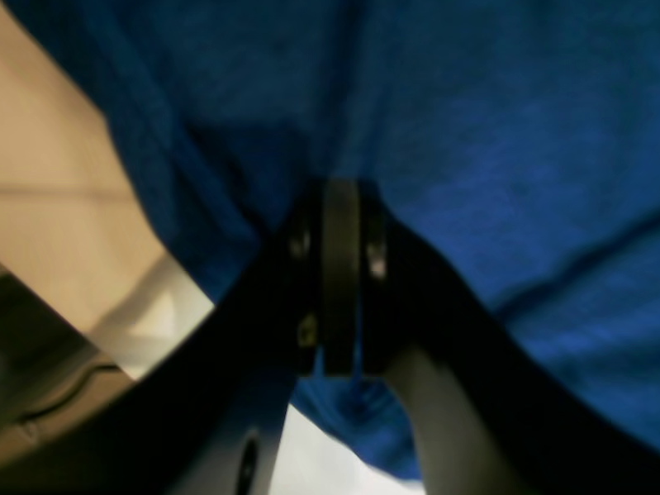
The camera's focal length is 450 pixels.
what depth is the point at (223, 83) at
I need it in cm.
13.1 centimetres
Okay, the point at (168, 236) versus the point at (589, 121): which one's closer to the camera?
the point at (589, 121)
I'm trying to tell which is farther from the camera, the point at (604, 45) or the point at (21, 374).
the point at (21, 374)
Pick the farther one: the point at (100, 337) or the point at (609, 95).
the point at (100, 337)
